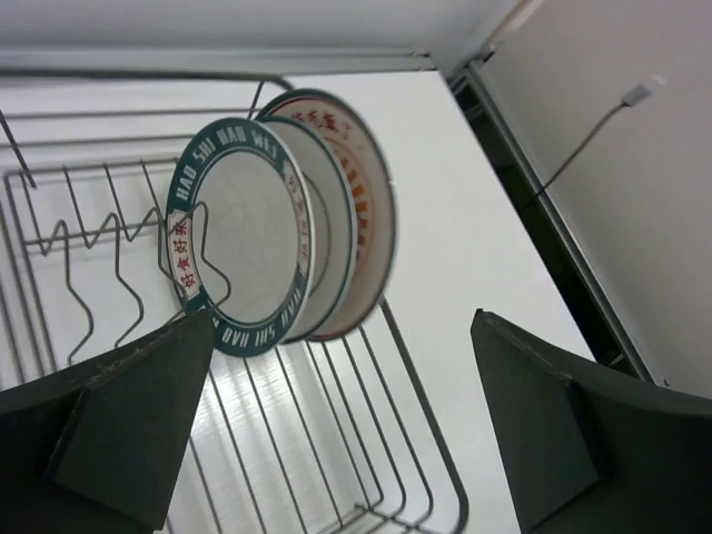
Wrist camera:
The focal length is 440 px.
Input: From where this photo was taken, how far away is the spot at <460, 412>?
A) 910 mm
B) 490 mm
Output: B
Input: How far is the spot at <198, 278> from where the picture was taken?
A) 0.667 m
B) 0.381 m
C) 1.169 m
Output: B
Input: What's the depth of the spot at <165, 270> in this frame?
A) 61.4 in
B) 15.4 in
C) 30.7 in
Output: B
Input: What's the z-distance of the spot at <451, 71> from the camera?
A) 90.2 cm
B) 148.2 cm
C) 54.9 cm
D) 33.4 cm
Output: A
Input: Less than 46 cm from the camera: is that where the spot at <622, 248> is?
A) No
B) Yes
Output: A
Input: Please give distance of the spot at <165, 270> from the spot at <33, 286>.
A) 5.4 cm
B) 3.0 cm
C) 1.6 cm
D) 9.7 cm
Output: D
